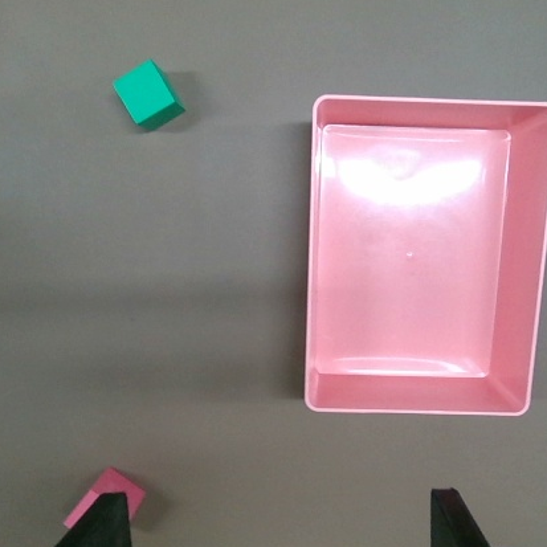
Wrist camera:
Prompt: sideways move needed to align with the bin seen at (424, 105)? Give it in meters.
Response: Just about 0.12 meters right.

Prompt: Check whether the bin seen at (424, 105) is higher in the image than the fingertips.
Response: Yes.

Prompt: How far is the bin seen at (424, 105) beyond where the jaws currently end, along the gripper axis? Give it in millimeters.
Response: Around 365 millimeters to go.

